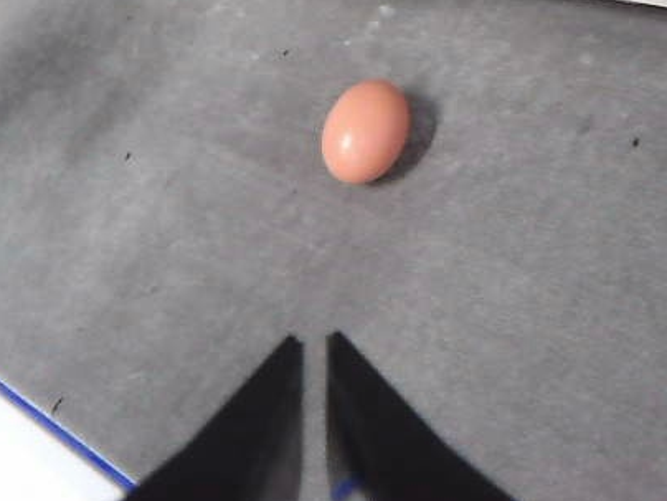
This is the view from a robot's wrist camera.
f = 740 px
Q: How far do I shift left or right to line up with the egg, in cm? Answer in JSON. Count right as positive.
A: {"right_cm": 2.8}
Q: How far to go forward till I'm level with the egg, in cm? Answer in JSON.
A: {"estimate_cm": 25.8}
